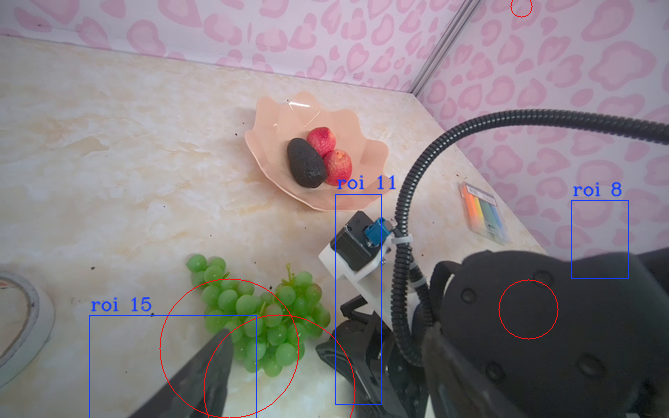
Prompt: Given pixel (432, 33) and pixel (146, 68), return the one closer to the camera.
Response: pixel (146, 68)

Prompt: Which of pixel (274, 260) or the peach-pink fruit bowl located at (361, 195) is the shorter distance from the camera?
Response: pixel (274, 260)

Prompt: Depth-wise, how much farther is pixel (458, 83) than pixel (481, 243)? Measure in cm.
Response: 25.7

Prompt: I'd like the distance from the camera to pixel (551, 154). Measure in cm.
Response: 59.4

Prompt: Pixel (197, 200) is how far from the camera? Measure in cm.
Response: 31.7

